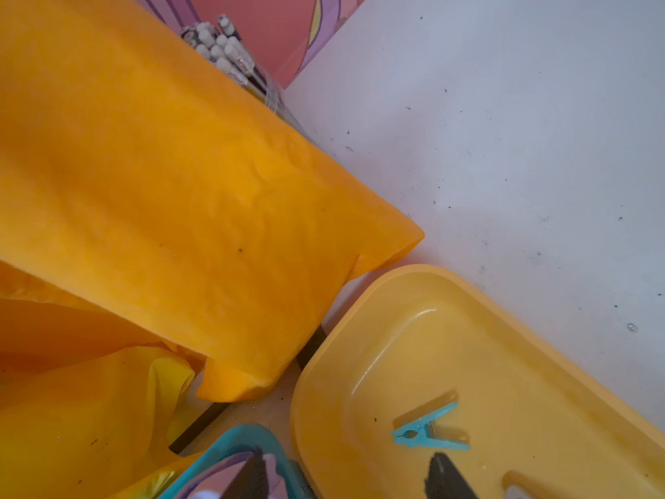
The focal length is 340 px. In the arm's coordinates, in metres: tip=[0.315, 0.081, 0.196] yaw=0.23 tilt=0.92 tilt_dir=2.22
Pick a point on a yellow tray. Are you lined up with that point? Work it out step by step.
Yellow tray: at (586, 450)
Where the gripper would land, going straight down: (466, 437)
Offset right in the image ≈ 0.073 m
Offset up in the image ≈ -0.005 m
Image right, in the arm's axes = (cos(yaw), sin(yaw)) = (cos(0.23), sin(0.23)) = (0.974, 0.228)
Image up, in the arm's axes = (-sin(yaw), cos(yaw)) = (-0.228, 0.974)
Move = offset right × image right + offset up × image up = 0.073 × (0.974, 0.228) + (-0.005) × (-0.228, 0.974) = (0.072, 0.012) m
Target = tip + move = (0.315, 0.081) + (0.072, 0.012) = (0.387, 0.093) m
Length of the move = √(0.072² + 0.012²) = 0.073 m
Lined up (within 0.02 m)? 0.073 ≥ 0.02, so no
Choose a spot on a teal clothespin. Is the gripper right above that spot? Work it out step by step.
Teal clothespin: at (429, 430)
Where the gripper would land, going straight down: (466, 437)
Offset right in the image ≈ -0.028 m
Offset up in the image ≈ 0.003 m
Image right, in the arm's axes = (cos(yaw), sin(yaw)) = (cos(0.23), sin(0.23)) = (0.974, 0.228)
Image up, in the arm's axes = (-sin(yaw), cos(yaw)) = (-0.228, 0.974)
Move = offset right × image right + offset up × image up = -0.028 × (0.974, 0.228) + 0.003 × (-0.228, 0.974) = (-0.028, -0.003) m
Target = tip + move = (0.315, 0.081) + (-0.028, -0.003) = (0.287, 0.078) m
Length of the move = √((-0.028)² + (-0.003)²) = 0.028 m
Lined up (within 0.02 m)? 0.028 ≥ 0.02, so no
